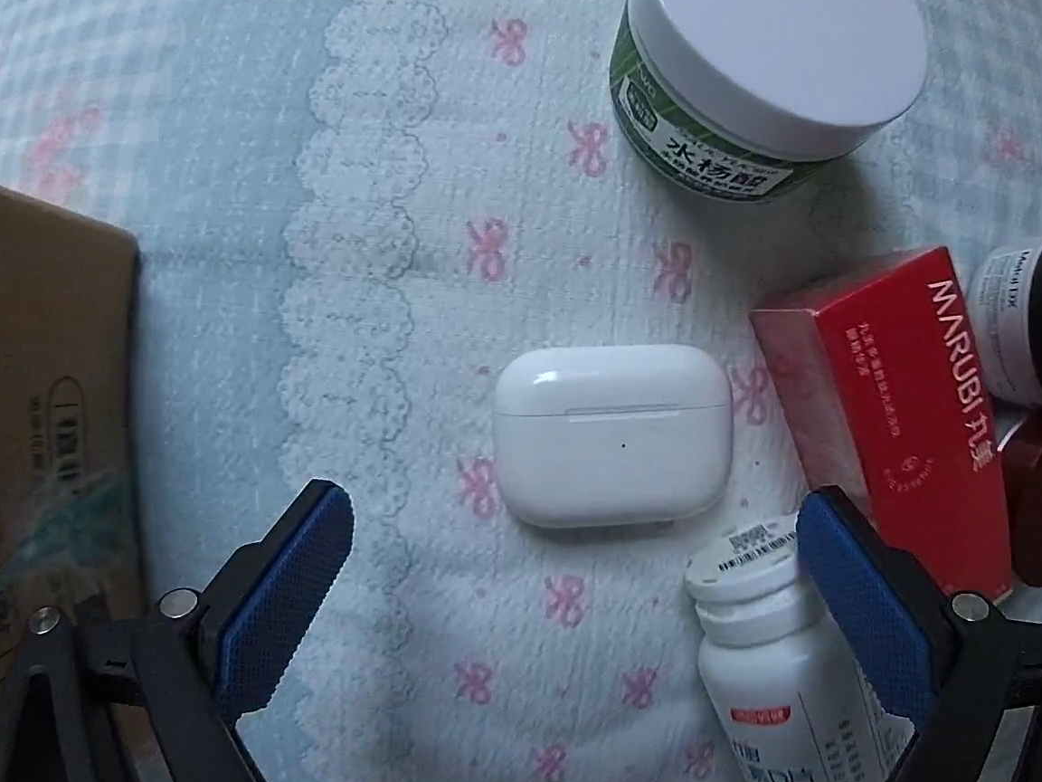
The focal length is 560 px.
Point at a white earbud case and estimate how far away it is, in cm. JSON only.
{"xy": [604, 434], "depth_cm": 12.4}
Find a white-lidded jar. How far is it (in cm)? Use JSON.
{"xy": [770, 38], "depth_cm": 9.2}
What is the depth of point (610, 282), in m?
0.140
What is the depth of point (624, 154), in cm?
14.2
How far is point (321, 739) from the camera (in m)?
0.126
